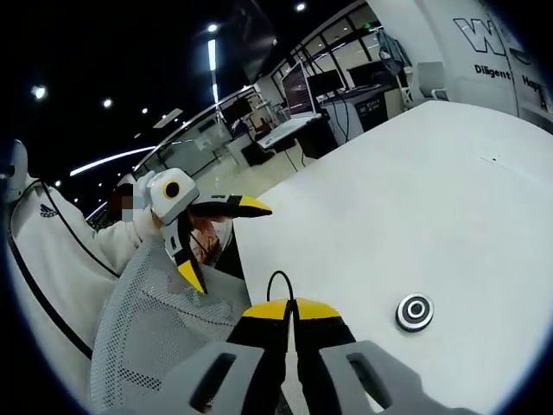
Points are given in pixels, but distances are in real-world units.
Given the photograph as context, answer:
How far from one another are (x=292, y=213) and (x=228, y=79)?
5.28 m

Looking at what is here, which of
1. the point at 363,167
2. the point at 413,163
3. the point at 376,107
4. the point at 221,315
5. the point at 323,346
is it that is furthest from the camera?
the point at 376,107

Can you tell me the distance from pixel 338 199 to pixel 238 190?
9.491ft

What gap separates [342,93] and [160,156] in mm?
5465

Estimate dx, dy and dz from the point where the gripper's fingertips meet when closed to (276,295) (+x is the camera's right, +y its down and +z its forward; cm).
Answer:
(-1.6, 6.4, 13.3)

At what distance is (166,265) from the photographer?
0.23 m

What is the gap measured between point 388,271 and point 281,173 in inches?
105.06

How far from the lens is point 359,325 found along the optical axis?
16.8 cm

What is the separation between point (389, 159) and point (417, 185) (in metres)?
0.14

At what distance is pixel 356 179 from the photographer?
15.66 inches

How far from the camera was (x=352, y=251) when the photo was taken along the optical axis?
257 mm

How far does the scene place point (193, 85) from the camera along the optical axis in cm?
316.8

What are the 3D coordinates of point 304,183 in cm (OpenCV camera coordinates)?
(5.4, -8.0, 49.7)

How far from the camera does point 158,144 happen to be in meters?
4.54

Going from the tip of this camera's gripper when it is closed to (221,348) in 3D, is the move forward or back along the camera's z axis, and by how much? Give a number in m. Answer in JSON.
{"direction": "back", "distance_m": 0.075}

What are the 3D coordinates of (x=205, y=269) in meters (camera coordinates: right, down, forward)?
(-0.136, 0.096, 0.281)

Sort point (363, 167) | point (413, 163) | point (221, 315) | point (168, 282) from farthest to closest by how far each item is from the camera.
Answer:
point (363, 167) > point (413, 163) > point (221, 315) > point (168, 282)

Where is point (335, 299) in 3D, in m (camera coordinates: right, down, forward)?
(0.065, 0.111, 0.210)

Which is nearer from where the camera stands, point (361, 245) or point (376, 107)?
point (361, 245)

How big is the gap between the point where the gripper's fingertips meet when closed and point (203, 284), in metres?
0.12

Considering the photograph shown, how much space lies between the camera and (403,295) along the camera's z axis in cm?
16.6

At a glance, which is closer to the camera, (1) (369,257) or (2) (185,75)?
(1) (369,257)

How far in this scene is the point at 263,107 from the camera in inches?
154.68

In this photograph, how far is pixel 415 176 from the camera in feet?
1.00

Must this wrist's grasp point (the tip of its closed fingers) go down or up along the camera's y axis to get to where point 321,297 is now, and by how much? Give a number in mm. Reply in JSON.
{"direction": "down", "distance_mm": 51}

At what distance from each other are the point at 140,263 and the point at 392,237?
36.9cm

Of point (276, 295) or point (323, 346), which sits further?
point (276, 295)
